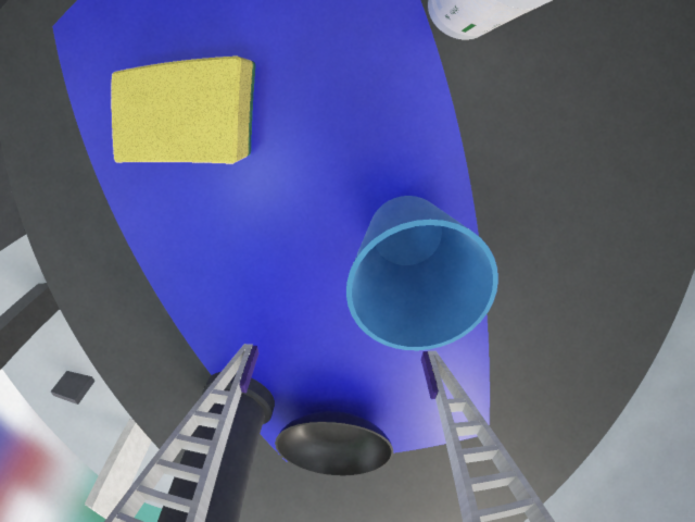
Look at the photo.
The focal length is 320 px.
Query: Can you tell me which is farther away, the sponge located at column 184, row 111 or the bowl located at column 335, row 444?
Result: the bowl
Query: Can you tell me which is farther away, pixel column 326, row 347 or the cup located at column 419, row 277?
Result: pixel column 326, row 347
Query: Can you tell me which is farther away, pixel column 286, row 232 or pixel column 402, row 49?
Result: pixel column 286, row 232
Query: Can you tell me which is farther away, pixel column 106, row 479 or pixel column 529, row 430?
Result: pixel column 106, row 479
